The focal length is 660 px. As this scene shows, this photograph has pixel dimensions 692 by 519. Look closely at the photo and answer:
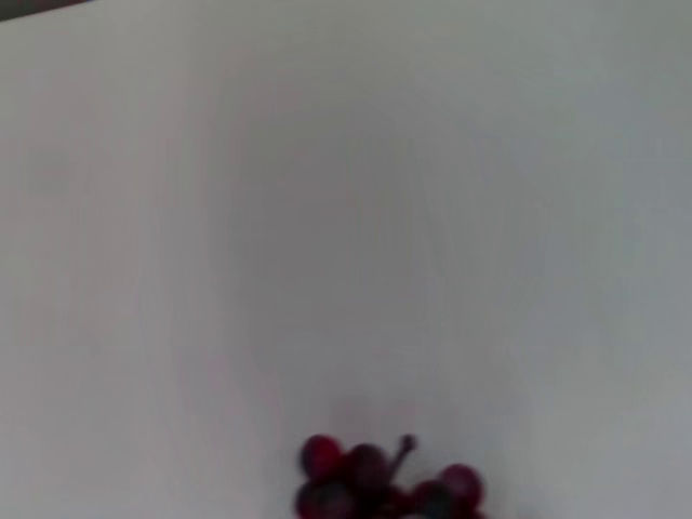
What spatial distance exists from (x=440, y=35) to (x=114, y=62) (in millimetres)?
171

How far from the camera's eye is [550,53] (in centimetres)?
33.4

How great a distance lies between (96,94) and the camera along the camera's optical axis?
0.34 metres

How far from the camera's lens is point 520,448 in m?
0.27

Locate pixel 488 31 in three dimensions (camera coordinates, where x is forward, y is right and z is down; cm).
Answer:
(34.1, 7.7, -11.9)

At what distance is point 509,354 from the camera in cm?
28.3

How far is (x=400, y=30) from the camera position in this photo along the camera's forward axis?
0.35 m

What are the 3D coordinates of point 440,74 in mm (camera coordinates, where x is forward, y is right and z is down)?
(335, 52, -96)

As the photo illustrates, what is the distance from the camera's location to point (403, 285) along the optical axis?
0.30 m

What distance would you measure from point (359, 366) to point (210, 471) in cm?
7.6

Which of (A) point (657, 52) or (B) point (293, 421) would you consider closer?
(B) point (293, 421)

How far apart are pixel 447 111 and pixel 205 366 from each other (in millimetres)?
169

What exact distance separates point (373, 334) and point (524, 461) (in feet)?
0.26

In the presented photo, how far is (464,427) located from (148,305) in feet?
0.49

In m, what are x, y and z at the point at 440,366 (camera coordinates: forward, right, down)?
(0.283, 0.044, 0.045)

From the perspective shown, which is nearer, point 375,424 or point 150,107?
point 375,424

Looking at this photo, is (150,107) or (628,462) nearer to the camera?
(628,462)

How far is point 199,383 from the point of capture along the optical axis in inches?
11.33

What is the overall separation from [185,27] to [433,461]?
254 millimetres

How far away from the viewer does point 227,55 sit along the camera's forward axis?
34.8 centimetres

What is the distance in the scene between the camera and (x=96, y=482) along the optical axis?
276mm
